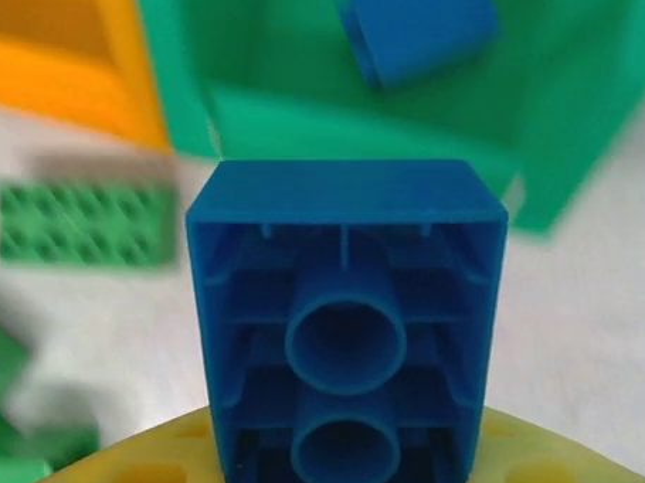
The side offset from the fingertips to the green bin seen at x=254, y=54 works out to 3 centimetres to the left.
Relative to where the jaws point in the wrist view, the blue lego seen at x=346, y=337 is 3 centimetres up.
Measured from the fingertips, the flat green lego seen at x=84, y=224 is 14 centimetres away.
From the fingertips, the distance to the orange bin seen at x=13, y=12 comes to 21 centimetres.
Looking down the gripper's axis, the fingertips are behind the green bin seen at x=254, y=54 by 14 centimetres.
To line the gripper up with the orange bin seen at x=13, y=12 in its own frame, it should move 13 centimetres to the left and 5 centimetres up.
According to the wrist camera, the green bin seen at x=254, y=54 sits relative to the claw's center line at 4 centimetres up.
